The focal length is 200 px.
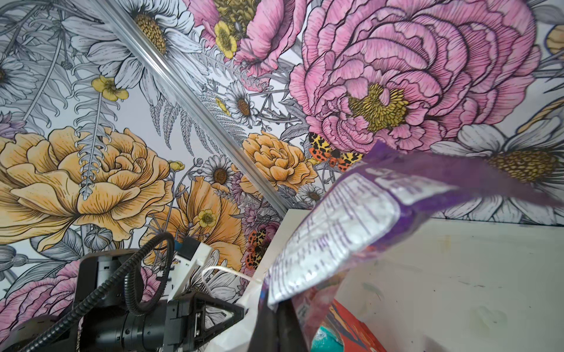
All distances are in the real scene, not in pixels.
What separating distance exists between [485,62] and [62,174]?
78.4 centimetres

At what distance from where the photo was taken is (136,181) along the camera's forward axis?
0.54 metres

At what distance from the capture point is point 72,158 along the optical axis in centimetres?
45.7

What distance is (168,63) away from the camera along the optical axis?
0.57 m

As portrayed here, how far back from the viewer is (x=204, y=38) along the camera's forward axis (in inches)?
17.72

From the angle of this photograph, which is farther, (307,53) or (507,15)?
(307,53)

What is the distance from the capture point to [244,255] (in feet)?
2.45

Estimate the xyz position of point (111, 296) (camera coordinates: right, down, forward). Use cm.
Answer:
(-21.8, 13.5, 26.0)

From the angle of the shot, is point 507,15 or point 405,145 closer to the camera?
point 507,15

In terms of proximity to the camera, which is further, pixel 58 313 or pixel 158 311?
pixel 58 313

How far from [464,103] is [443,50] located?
8.3 centimetres

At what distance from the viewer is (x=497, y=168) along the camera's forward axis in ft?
1.08

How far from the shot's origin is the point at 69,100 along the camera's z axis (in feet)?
1.50

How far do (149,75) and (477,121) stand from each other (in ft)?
2.44

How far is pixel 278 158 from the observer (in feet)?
2.12

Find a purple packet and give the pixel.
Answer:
[351, 219]

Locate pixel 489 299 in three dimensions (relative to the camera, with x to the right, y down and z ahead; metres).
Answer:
(0.363, 0.178, 0.335)

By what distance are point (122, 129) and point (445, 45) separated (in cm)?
67.8
